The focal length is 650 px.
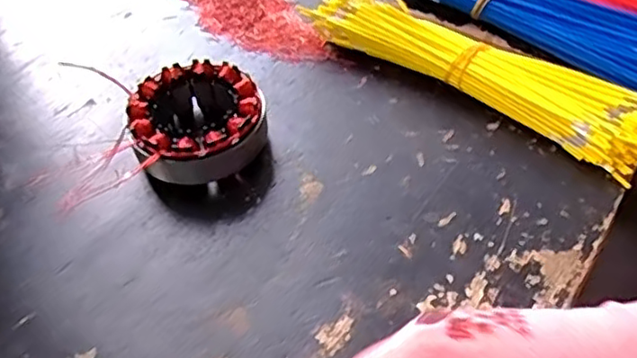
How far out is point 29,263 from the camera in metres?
0.382

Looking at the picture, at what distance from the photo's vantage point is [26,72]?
0.495 metres

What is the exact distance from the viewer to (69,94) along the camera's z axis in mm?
477

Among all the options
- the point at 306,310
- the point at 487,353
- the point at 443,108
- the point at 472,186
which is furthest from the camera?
the point at 443,108

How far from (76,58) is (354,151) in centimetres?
23.6

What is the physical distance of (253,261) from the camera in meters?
0.371

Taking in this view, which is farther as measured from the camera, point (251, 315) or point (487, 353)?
point (251, 315)

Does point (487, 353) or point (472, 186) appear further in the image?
point (472, 186)

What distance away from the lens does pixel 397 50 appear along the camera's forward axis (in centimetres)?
46.2

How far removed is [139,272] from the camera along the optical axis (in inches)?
14.74

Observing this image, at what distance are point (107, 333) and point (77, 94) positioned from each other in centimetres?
20.5

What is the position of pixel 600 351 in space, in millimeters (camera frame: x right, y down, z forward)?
(93, 57, 214)

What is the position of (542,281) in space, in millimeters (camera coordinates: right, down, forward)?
(122, 56, 352)

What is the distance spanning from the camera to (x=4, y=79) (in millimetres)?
491

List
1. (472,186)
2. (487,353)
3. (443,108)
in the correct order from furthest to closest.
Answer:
1. (443,108)
2. (472,186)
3. (487,353)

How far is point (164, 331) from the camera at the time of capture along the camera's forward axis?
346 millimetres

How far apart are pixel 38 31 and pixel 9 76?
0.174 ft

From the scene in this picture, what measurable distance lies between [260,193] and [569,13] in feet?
0.883

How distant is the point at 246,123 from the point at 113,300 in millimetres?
129

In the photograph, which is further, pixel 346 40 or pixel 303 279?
pixel 346 40

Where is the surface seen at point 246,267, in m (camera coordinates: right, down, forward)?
(-0.041, 0.050, 0.369)

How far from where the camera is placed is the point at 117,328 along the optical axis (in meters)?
0.349

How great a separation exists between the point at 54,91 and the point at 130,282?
0.189 m
